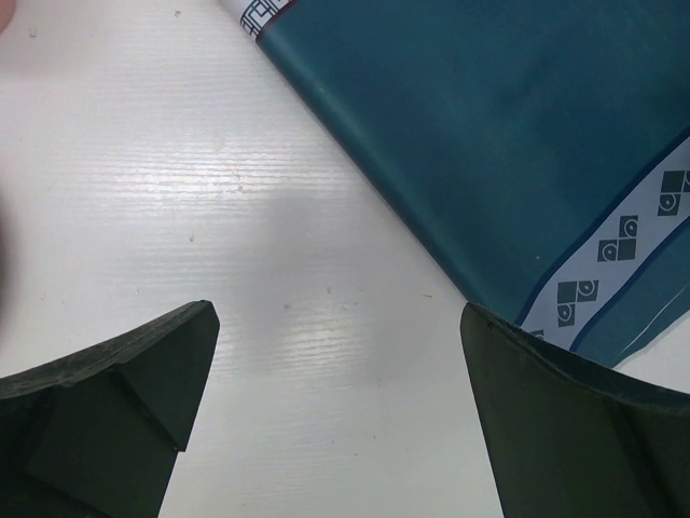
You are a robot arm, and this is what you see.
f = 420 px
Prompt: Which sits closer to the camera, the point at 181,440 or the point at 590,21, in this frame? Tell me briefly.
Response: the point at 181,440

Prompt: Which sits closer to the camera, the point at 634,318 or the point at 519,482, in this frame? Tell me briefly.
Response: the point at 519,482

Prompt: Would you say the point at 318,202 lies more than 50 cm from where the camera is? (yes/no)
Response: no

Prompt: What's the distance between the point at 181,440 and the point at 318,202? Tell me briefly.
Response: Straight line: 16.3 cm.

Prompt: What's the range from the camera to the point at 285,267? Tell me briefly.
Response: It's about 25.9 cm away.

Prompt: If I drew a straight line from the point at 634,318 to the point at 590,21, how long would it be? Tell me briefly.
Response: My estimate is 20.1 cm.

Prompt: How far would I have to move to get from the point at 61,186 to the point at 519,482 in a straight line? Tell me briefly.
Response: About 26.2 cm, straight-line.

